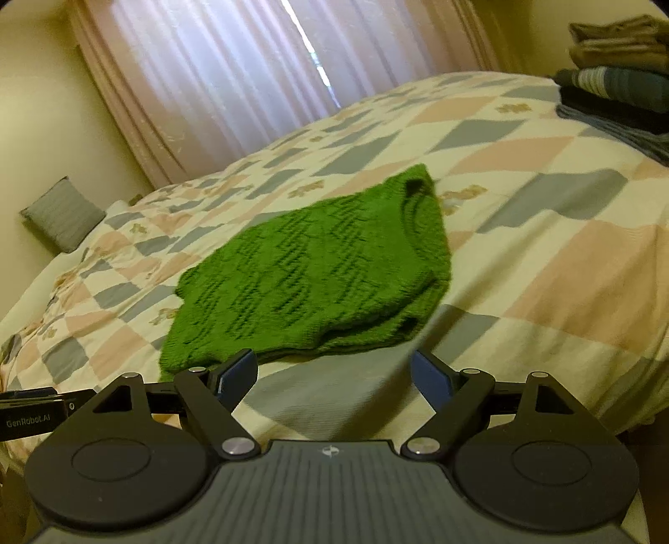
**Along the viewing direction, how far away is the surface at x=81, y=185?
A: 141 cm
B: 245 cm**
A

**Compute the norm of the vector from the surface at x=201, y=205 to the sweater at x=309, y=275.
A: 159 cm
B: 90 cm**
B

**Tell me the distance from the viewpoint to the sweater at x=309, y=275.
A: 17 cm
B: 33 cm**
B

**Let me know the depth of the surface at x=201, y=205.
A: 52 cm
B: 26 cm
C: 105 cm
D: 13 cm**
C

**Seen from the camera, which is farther off, the surface at x=435, y=215 or the surface at x=289, y=55?
A: the surface at x=289, y=55
B: the surface at x=435, y=215**
A

